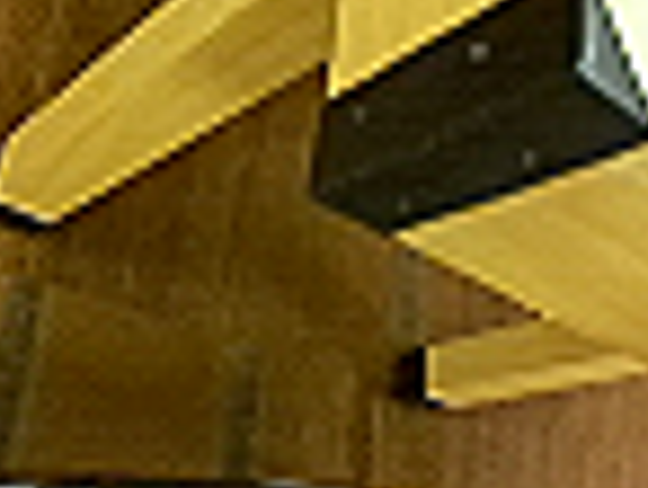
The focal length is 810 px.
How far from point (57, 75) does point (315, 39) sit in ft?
1.984

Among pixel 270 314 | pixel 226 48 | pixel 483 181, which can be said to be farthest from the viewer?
pixel 270 314

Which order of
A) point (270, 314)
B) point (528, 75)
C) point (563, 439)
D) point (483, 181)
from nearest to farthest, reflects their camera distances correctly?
point (528, 75) < point (483, 181) < point (270, 314) < point (563, 439)

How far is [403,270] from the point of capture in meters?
1.372

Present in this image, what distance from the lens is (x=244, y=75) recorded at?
60.4 cm

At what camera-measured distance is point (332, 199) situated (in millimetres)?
310

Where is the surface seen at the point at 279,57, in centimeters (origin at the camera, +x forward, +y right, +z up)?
(57.8, -3.2, 13.4)

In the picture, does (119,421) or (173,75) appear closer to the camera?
(173,75)

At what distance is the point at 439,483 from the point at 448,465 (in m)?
0.036

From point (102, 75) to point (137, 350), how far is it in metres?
0.417

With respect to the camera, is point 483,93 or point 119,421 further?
point 119,421

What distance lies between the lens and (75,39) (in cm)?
108.2

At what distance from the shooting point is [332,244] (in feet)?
4.213

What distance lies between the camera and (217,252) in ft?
3.755

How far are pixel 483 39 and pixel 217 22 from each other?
339 millimetres

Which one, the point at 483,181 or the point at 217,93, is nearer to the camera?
the point at 483,181

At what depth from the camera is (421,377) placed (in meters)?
1.331

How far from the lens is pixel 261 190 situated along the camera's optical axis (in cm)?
122.0

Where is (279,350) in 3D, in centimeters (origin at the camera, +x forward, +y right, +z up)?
(117.0, -6.4, -15.5)

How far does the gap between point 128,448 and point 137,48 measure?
0.526 meters

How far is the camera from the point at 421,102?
27.3cm

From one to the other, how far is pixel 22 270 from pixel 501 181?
0.807 meters

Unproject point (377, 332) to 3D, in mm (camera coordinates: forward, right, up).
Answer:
(1300, 86, -144)
